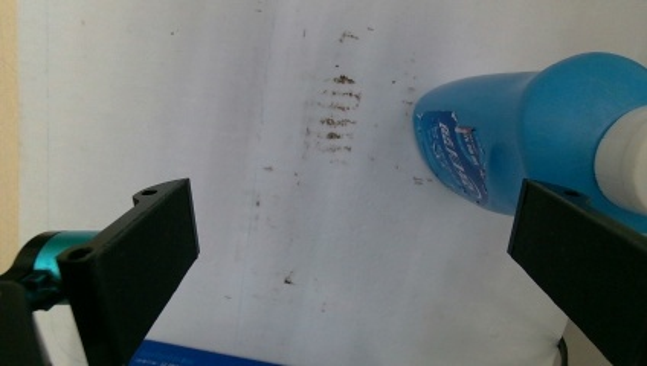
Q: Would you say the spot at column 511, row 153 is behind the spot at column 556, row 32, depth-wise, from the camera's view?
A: No.
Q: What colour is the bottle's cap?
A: The bottle's cap is white.
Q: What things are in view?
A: A bottle, a pale surface with dark smudges, a flat strip at the bottom edge, and black gripper jaws.
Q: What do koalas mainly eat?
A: Eucalyptus leaves
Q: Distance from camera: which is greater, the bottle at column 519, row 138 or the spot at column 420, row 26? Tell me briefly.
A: Probably the spot at column 420, row 26.
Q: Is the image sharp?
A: Not very, slightly soft
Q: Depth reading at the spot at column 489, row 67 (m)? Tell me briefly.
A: Maybe 0.262m.
